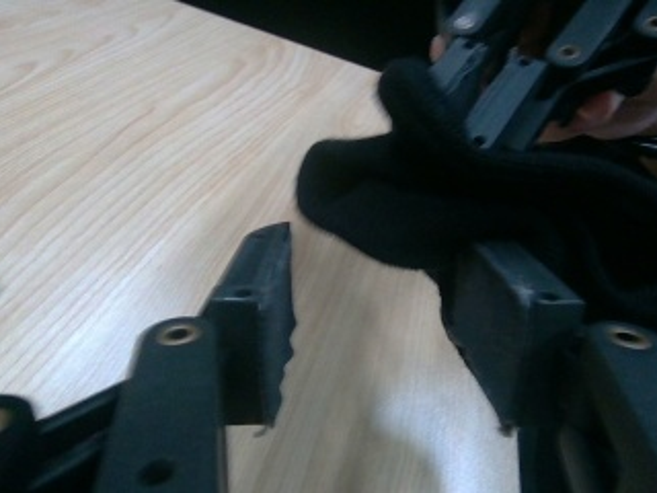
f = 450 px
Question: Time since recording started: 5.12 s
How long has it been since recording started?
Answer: 5.12 s

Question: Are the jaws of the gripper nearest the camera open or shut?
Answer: Open

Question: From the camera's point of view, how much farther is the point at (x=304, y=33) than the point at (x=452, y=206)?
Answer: 441 mm

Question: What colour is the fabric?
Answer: Black

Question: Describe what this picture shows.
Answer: A gripper's jaws reach over a wood-grain surface towards a piece of dark fabric, which another similar gripper is holding at the upper right.

